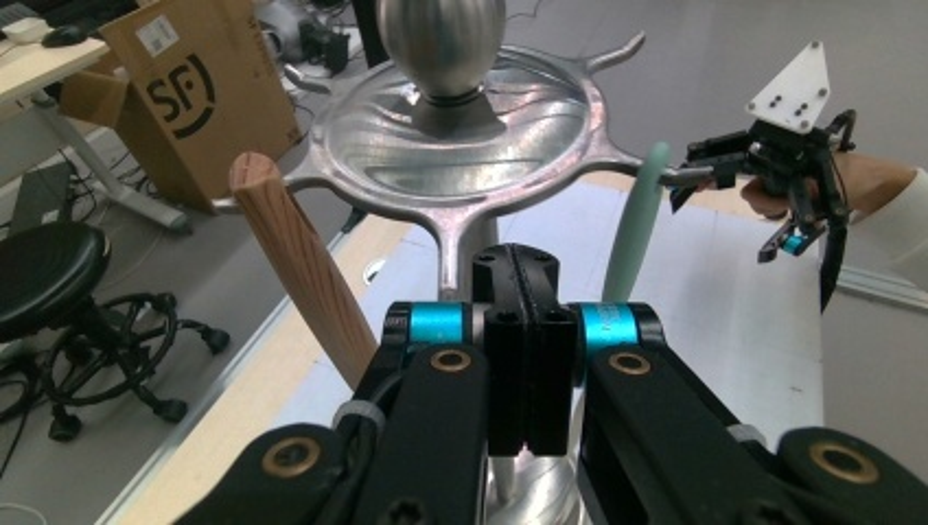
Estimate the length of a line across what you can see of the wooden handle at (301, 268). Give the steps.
True span ≈ 1.6 cm
Edges: (280, 281), (329, 252)
Span in the image = √((329 - 280)² + (281 - 252)²) = 57 px
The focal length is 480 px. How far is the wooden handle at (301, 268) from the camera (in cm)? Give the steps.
Depth = focal length × true span / span in the image = 480 × 1.6 / 57 = 13.5 cm
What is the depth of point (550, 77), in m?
0.14
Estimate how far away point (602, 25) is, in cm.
236.8
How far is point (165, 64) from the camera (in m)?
1.38
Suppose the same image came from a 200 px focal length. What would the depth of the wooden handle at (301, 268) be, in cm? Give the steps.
Depth = focal length × true span / span in the image = 200 × 1.6 / 57 = 5.6 cm
